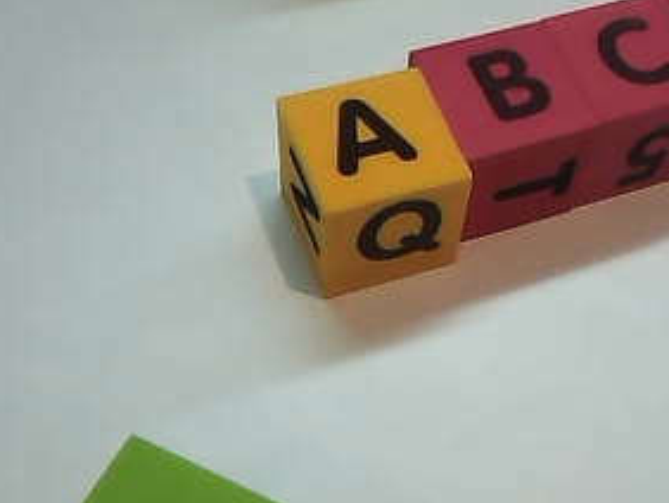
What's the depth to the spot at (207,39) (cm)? 44.1 cm
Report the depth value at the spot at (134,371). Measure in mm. 360 mm
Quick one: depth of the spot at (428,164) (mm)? 345 mm
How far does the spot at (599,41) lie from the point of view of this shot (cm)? 37.8 cm
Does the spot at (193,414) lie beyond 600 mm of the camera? no
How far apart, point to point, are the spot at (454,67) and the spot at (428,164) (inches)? 1.7 in
